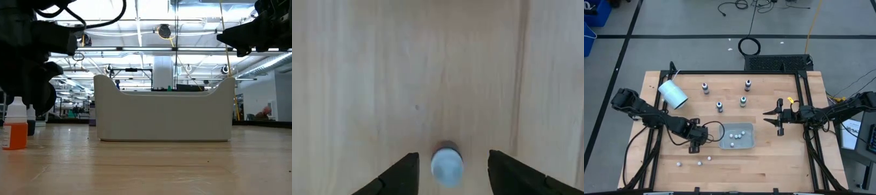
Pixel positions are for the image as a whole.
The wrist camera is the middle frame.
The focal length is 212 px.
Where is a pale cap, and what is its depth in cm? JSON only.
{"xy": [446, 165], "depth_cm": 11.8}
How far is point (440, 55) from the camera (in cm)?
13.9
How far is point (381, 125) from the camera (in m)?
0.145
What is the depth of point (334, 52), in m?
0.141
